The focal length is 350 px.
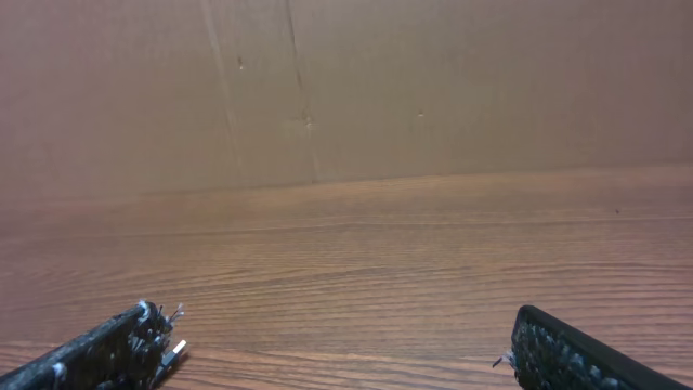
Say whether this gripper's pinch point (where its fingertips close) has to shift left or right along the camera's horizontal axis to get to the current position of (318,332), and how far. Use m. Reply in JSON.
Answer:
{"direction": "left", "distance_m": 0.023}

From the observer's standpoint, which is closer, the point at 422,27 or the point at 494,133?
the point at 422,27

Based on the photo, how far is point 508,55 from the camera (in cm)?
52.8

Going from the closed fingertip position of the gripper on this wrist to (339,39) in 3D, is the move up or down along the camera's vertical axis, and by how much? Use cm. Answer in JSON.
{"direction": "up", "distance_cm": 27.8}

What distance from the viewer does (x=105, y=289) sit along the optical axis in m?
0.445

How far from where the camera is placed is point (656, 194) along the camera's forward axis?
0.474 m

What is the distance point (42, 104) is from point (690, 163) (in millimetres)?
1146

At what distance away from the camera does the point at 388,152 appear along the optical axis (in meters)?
0.619

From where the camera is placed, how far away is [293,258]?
453 millimetres

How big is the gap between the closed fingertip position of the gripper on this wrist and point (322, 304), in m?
0.287

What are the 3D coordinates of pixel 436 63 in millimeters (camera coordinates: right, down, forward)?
(146, -203, 548)

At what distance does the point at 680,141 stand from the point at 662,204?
170mm

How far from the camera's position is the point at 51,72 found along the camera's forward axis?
0.651m

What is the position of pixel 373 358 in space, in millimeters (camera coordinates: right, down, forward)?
(26, 142, 302)

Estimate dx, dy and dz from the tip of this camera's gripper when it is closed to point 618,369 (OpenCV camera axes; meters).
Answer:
(0.050, -0.003, -0.032)

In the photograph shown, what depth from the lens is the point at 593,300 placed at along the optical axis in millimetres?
324

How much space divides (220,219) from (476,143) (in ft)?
1.468

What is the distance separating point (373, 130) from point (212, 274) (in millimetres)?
344

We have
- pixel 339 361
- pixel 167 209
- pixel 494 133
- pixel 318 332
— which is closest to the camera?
pixel 339 361

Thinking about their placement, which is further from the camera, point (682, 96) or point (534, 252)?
point (682, 96)

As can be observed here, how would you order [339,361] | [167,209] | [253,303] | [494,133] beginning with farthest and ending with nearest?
[167,209] → [494,133] → [253,303] → [339,361]

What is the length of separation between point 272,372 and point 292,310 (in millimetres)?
73

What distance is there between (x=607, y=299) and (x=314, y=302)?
0.923 feet

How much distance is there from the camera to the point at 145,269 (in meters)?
0.477

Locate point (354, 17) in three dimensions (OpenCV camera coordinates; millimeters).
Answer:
(17, -270, 538)

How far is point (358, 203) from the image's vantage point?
0.569 m
